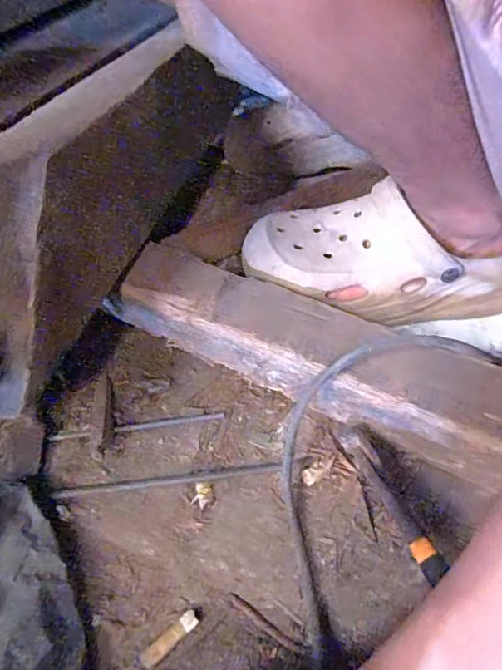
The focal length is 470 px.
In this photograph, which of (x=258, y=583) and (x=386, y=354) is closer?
(x=258, y=583)

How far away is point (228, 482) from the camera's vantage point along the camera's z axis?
1.161ft

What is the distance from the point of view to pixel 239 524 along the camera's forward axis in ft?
1.087

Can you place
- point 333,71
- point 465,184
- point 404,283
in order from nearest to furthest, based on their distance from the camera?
1. point 333,71
2. point 465,184
3. point 404,283

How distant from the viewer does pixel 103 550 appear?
324 mm

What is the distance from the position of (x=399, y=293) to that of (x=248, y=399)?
16.6cm

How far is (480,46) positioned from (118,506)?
347 mm

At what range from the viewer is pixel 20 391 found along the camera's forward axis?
31.1 centimetres

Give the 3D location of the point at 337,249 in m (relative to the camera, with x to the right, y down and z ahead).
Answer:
(0.078, -0.077, 0.427)

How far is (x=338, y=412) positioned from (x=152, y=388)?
0.161 m

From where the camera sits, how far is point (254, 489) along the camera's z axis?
0.350 m

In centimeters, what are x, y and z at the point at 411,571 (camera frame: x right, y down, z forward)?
(10.2, 14.9, 29.8)

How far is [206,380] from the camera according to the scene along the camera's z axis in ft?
1.388

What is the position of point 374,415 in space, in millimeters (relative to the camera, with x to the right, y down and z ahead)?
(91, 59, 347)

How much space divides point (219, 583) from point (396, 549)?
11.7 centimetres

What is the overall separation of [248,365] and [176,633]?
194 mm

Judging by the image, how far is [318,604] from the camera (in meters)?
0.287

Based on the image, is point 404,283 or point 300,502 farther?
point 404,283

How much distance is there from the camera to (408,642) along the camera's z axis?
0.635ft

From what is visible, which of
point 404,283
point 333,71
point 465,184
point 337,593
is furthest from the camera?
point 404,283

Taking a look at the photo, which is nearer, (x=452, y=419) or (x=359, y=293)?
(x=452, y=419)

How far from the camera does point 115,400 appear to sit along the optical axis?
406 mm

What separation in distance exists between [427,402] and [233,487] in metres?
0.153
